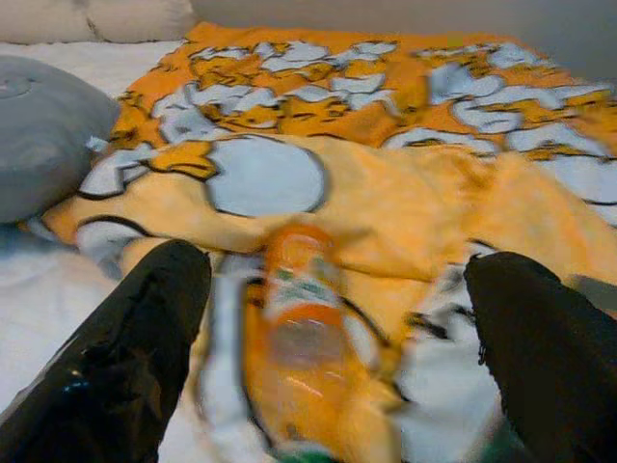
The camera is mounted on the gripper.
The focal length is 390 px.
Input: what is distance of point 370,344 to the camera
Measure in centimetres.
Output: 25 centimetres
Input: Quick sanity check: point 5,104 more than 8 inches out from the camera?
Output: Yes
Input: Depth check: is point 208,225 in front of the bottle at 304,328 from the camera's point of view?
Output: No
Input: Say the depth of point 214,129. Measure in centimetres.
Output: 52 centimetres
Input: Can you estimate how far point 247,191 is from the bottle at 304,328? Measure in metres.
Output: 0.14 metres
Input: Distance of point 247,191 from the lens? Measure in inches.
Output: 13 inches
